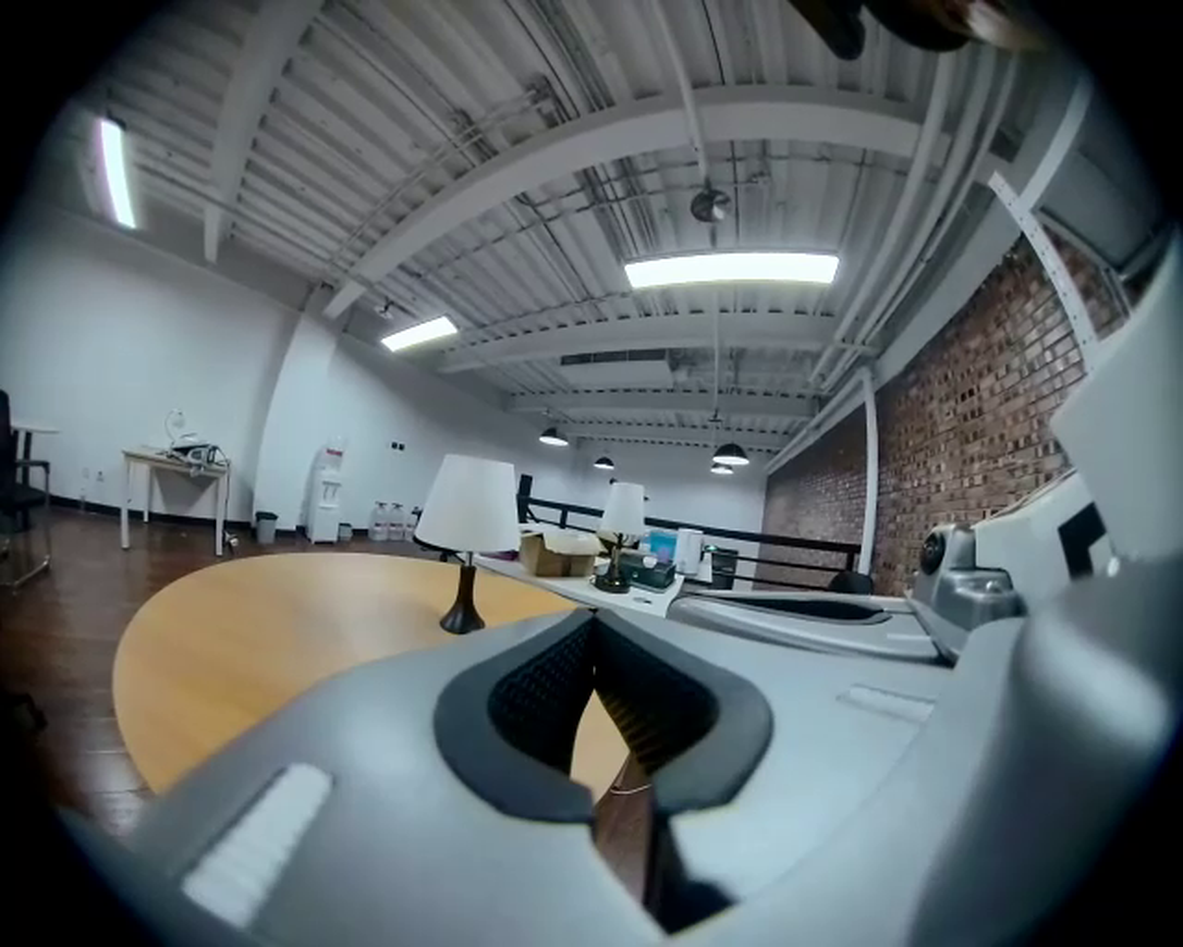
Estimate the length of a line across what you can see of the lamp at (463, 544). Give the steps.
Real span ≈ 16.7 cm
Opposite edges: (429, 544), (518, 544)
Span in pixels = 518 - 429 = 89 px
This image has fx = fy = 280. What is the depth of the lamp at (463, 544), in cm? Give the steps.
Depth = focal length × real span / span in pixels = 280 × 16.7 / 89 = 52.5 cm
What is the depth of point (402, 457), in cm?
385.0
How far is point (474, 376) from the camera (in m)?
4.87
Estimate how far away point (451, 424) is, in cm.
460.4
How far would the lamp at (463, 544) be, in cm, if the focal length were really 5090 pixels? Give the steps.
Depth = focal length × real span / span in pixels = 5090 × 16.7 / 89 = 955.1 cm
